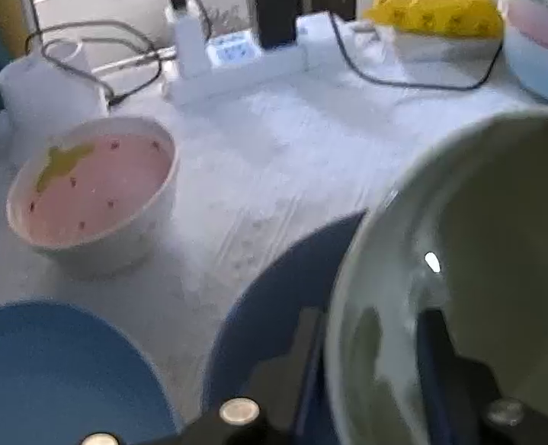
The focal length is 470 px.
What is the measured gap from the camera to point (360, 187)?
0.32 meters

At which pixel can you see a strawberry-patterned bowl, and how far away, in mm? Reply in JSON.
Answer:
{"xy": [93, 191], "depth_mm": 327}

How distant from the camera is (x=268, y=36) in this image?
41.4cm

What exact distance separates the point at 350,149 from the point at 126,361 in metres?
0.22

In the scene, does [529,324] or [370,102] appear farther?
[370,102]

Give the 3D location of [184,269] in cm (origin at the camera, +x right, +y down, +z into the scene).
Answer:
(-5.6, 2.9, 29.0)

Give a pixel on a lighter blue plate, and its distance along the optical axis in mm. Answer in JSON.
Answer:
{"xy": [14, 424], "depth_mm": 216}

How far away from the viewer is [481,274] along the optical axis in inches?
5.69

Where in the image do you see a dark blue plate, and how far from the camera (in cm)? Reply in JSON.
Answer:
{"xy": [280, 325], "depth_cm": 17.2}

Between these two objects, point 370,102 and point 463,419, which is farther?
point 370,102

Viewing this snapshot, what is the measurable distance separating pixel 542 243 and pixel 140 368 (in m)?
0.18

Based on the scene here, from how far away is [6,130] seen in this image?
426 mm

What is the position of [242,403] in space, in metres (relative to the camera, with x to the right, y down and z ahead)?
(-0.007, 0.034, 0.084)

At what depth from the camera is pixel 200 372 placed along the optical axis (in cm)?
24.1

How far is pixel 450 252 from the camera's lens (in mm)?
145

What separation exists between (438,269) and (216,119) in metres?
0.29

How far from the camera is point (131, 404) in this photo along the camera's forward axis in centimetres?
21.4

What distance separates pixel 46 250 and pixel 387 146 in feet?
0.82

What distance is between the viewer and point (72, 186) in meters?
0.32

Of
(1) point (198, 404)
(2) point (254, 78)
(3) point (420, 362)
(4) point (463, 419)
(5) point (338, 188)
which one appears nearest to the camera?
(4) point (463, 419)
